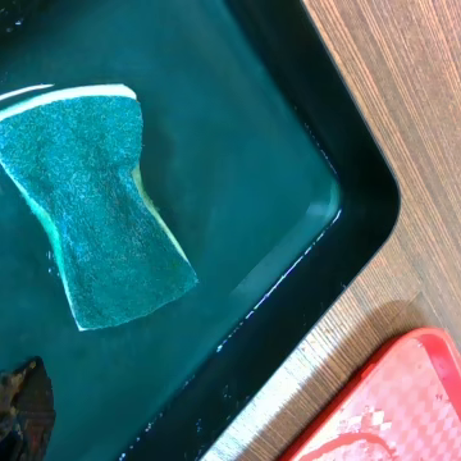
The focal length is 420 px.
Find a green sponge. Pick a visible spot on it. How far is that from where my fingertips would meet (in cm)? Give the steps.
Where the fingertips would meet: pixel (255, 379), depth ≈ 9.5 cm
Green sponge: pixel (92, 204), depth ≈ 15.7 cm
Ahead = object depth - fingertip depth = 15.7 - 9.5 = 6.2 cm
Right of the fingertips ≈ -6.2 cm
Down from the fingertips ≈ -4.4 cm
Distance = sqrt(ahead^2 + right^2 + down^2) = sqrt(6.2^2 + (-6.2)^2 + (-4.4)^2) = 9.8 cm
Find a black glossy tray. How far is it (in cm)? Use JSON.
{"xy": [363, 192], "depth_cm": 23.6}
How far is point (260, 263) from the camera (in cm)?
23.3
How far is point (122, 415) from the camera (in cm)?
21.0
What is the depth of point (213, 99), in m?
0.199
